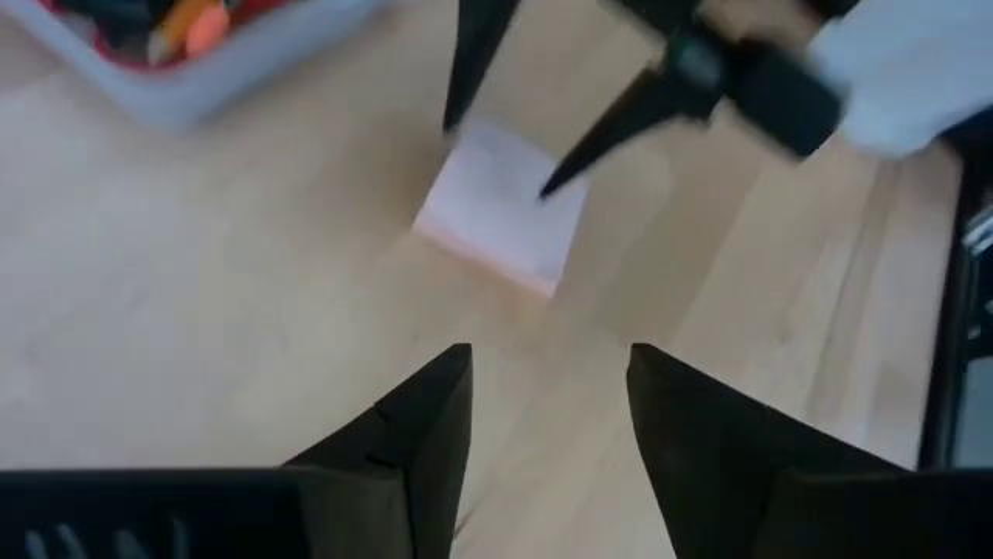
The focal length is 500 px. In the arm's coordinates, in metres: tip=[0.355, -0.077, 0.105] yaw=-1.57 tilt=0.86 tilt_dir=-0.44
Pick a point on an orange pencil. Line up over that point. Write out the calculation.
Orange pencil: pixel (166, 38)
Going straight down, the gripper lands at: (399, 434)
Error right in the picture ≈ -0.115 m
Error up in the picture ≈ 0.147 m
Picture right, in the arm's axes = (cos(yaw), sin(yaw)) = (cos(-1.57), sin(-1.57)) = (0.001, -1.000)
Picture up, in the arm's axes = (-sin(yaw), cos(yaw)) = (1.000, 0.001)
Move = error right × picture right + error up × picture up = -0.115 × (0.001, -1.000) + 0.147 × (1.000, 0.001) = (0.147, 0.115) m
Target = tip + move = (0.355, -0.077) + (0.147, 0.115) = (0.502, 0.038) m
Distance to move = √(0.147² + 0.115²) = 0.187 m
Lined up to begin with (within 0.02 m)? 0.187 ≥ 0.02, so no
